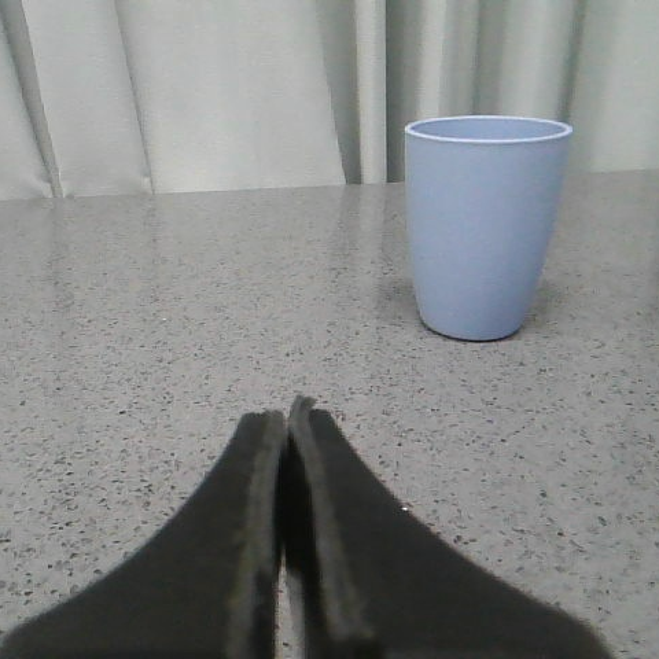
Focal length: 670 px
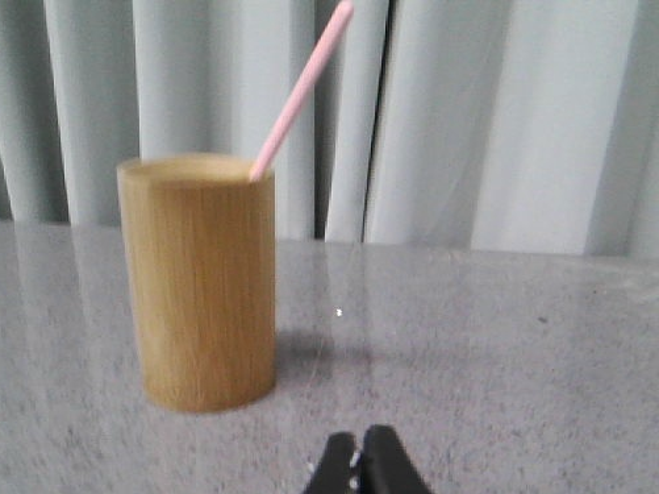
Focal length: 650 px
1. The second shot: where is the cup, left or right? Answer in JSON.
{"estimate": "left"}
